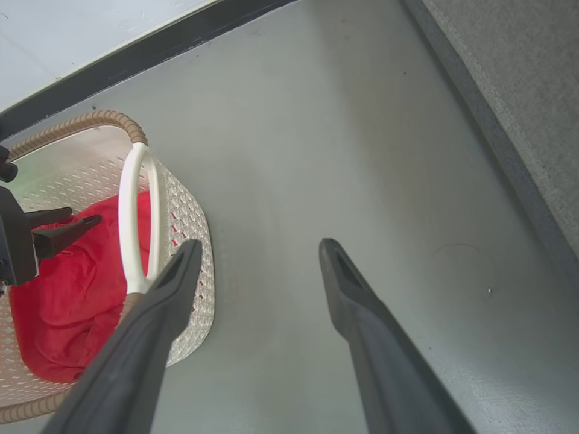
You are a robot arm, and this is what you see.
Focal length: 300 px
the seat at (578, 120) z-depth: 13.0 centimetres
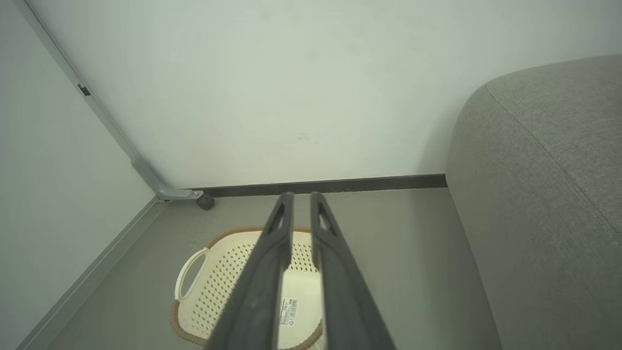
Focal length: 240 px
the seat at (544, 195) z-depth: 23.6 centimetres
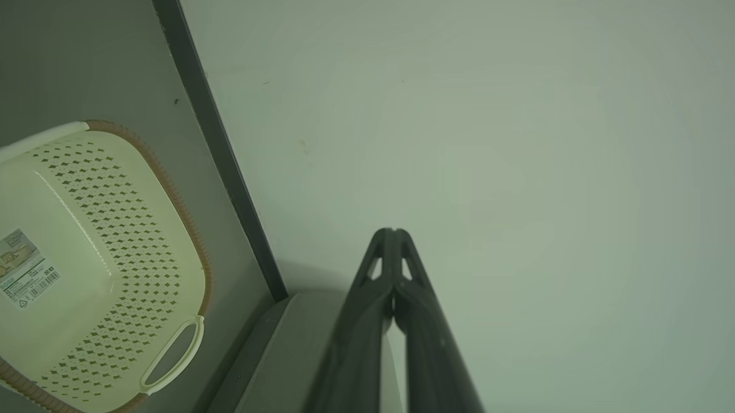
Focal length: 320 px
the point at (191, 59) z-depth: 59.9 centimetres
